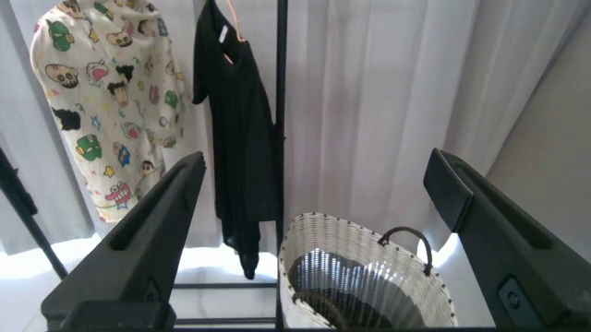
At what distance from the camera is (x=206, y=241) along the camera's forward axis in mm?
1241

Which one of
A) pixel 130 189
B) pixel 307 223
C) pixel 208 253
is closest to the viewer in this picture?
pixel 130 189

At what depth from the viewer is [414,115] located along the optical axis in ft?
3.068

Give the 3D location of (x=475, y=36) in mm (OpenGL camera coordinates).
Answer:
(532, 382, -850)

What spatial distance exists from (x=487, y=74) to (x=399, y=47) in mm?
343

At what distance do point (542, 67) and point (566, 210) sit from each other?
0.481 m

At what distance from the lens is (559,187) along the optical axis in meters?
0.974

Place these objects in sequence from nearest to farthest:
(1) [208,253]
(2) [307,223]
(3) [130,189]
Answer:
1. (3) [130,189]
2. (2) [307,223]
3. (1) [208,253]

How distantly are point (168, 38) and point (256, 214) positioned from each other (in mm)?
455

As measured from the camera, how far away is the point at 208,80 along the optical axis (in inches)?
25.35

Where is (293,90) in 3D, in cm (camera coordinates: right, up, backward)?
(0.2, 22.7, -88.1)

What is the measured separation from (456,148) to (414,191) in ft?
0.718

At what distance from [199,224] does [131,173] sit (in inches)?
22.76

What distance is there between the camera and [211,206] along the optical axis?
3.690 ft

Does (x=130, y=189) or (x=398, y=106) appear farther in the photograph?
(x=398, y=106)

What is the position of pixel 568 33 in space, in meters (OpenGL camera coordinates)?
(0.881, 0.428, -0.928)

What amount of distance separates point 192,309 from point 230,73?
0.872m

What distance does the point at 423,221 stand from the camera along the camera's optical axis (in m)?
1.232

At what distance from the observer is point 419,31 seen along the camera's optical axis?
31.43 inches

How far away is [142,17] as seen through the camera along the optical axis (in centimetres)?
59.4

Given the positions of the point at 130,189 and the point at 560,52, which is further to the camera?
the point at 560,52

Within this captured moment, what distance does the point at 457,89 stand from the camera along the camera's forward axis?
0.930 m
